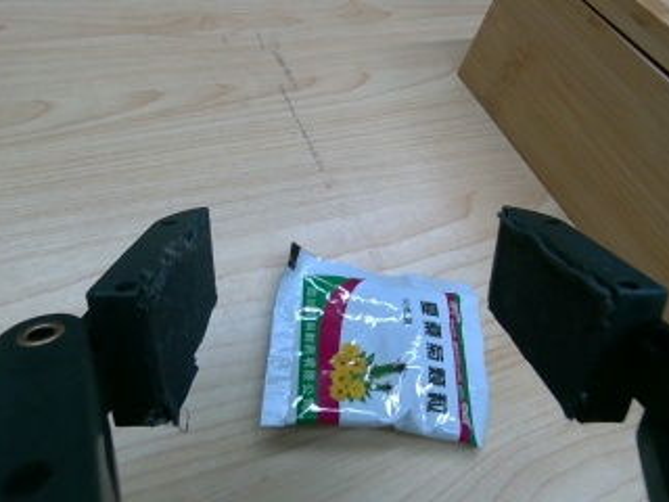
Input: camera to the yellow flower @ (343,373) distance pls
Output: About 15.4cm from the camera.
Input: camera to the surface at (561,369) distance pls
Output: About 8.4cm from the camera.
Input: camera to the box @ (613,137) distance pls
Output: About 20.3cm from the camera.
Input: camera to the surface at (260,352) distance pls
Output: About 16.3cm from the camera.
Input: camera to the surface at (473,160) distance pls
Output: About 24.3cm from the camera.
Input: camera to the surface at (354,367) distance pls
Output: About 15.6cm from the camera.
